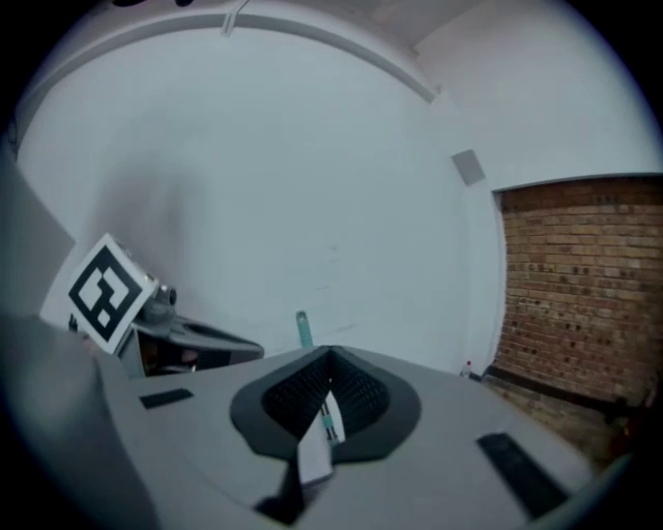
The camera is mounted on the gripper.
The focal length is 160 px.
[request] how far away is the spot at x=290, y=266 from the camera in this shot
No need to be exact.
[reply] 32 cm
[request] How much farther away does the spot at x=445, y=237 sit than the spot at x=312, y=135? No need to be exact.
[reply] 28 cm
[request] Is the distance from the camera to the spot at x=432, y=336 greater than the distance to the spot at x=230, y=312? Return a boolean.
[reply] true
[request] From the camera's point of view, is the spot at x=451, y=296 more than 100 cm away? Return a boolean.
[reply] false
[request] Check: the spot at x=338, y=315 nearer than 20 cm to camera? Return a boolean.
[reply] false
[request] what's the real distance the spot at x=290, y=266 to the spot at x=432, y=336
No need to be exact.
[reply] 68 cm
